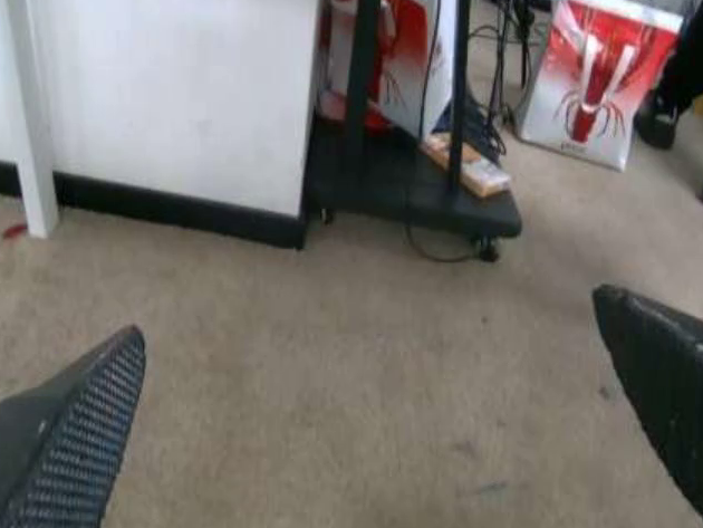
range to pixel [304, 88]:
84.1 centimeters
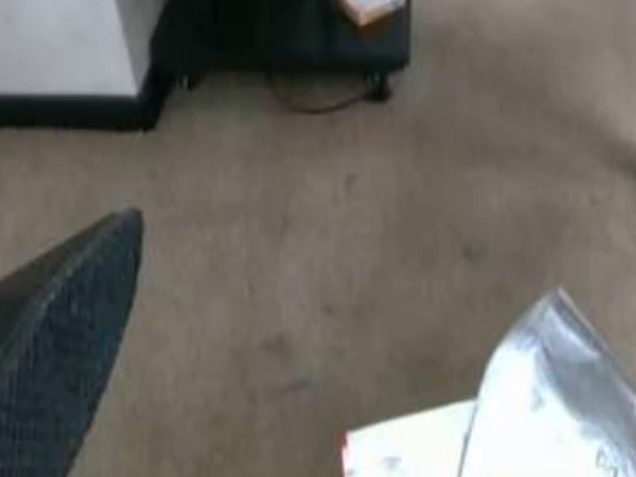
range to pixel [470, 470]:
50.8 centimeters
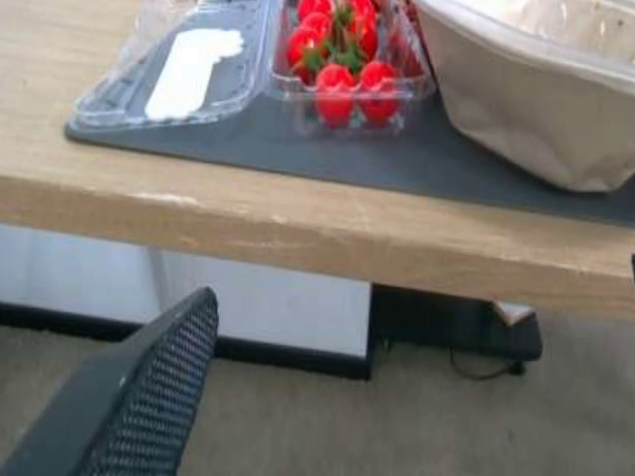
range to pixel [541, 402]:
108.8 centimeters
